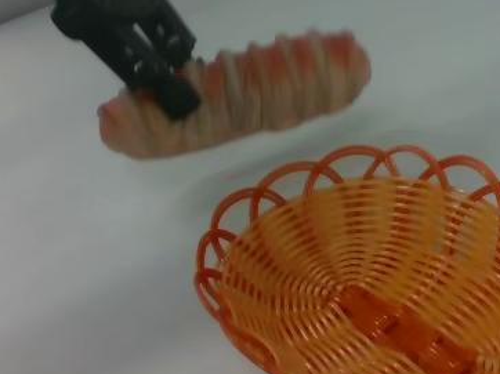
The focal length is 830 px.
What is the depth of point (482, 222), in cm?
35.1
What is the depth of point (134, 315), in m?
0.39
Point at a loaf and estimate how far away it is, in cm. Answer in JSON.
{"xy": [268, 89], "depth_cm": 41.6}
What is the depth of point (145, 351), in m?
0.36
